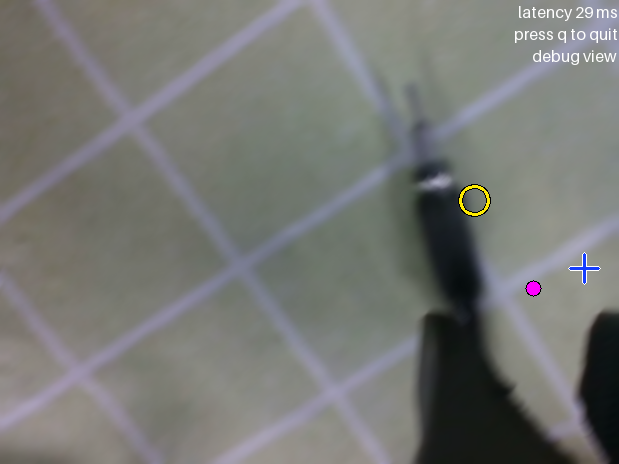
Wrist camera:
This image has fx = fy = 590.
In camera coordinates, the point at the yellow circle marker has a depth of 13.3 centimeters.
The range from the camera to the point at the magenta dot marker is 13.7 centimeters.
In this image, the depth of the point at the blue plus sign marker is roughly 13.6 centimeters.
